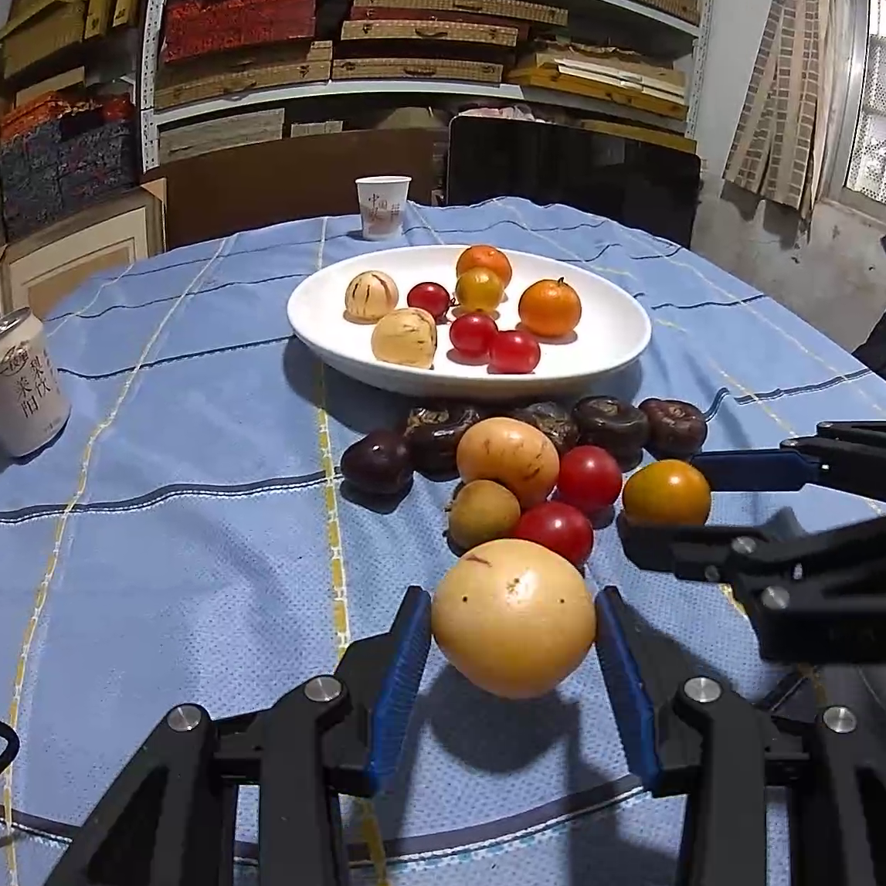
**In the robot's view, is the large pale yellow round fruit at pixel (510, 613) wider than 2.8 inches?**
no

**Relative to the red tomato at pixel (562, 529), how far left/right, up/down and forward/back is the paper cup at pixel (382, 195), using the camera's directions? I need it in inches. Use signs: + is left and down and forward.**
[+7.1, -15.0, +13.1]

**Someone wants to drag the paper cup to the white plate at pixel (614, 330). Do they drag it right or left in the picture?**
right

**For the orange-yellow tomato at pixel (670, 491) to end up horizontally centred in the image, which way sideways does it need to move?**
left

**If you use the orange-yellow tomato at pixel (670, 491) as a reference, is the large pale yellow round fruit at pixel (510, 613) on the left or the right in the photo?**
left

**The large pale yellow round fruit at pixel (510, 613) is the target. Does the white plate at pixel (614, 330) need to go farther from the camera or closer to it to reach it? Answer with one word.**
closer

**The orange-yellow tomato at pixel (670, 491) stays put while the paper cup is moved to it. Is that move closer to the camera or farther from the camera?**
closer

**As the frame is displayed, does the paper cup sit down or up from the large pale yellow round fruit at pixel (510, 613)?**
up

